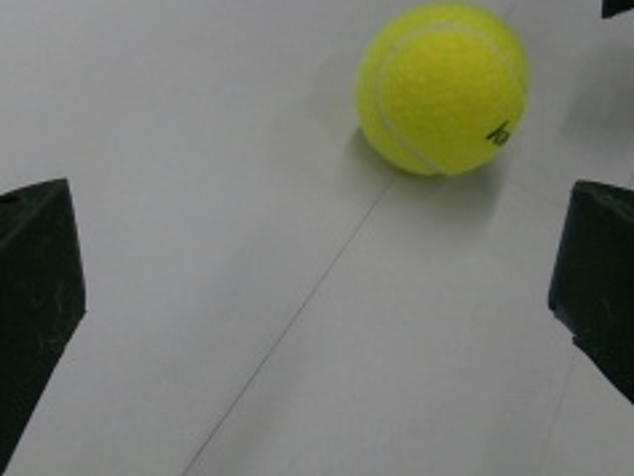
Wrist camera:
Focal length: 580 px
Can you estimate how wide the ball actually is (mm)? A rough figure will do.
Just about 61 millimeters.
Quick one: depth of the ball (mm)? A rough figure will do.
Roughly 202 millimeters.
